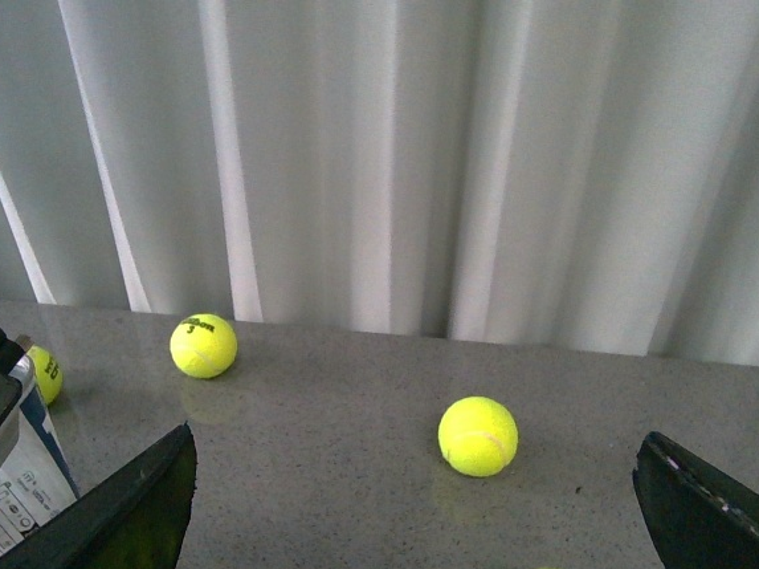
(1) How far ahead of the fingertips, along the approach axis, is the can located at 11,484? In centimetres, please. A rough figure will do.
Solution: Close to 9 centimetres.
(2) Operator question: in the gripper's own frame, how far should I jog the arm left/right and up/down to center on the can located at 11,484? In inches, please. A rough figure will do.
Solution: Shift 6 inches left and 4 inches down.
